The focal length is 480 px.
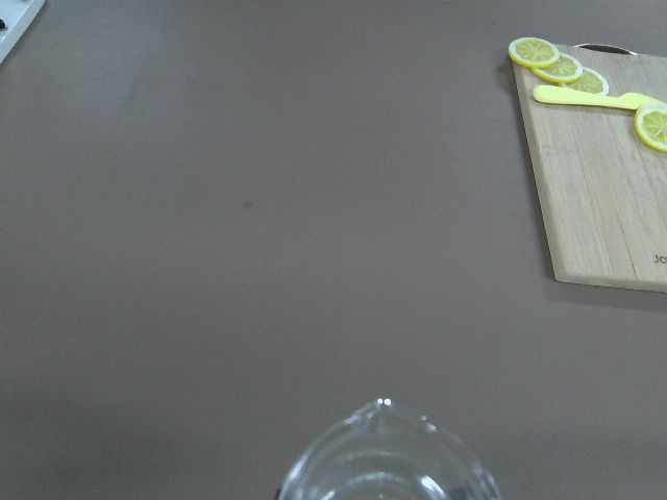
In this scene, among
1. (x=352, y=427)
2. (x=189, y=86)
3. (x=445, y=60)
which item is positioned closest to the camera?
(x=352, y=427)

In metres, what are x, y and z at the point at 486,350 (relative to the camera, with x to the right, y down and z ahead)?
(0.120, 0.081, 0.383)

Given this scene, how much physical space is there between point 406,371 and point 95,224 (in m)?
0.290

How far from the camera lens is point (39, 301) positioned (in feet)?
1.226

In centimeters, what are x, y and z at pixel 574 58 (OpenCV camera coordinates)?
(27.9, -22.0, 55.9)

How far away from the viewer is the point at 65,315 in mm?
370

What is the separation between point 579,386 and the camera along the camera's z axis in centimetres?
37.3

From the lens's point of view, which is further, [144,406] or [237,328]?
[237,328]

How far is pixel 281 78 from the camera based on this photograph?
21.13 inches

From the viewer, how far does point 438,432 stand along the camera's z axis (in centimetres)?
34.6

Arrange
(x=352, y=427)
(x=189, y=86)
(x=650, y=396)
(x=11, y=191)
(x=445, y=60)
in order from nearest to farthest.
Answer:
(x=352, y=427)
(x=650, y=396)
(x=11, y=191)
(x=189, y=86)
(x=445, y=60)

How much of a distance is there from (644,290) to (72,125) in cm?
55.4

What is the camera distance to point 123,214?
16.67 inches

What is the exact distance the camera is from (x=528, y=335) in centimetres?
39.3

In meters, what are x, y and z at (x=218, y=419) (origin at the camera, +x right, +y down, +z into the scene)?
(-0.082, 0.120, 0.338)

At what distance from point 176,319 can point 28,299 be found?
0.116m

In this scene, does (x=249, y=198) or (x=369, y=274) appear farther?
(x=249, y=198)

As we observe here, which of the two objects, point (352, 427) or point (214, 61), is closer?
point (352, 427)

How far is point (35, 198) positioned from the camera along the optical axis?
424 millimetres

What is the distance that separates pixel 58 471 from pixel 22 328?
112 millimetres

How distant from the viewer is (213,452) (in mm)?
327

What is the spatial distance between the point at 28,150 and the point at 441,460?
44.8 centimetres

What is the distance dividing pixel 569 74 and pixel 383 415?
1.424 ft
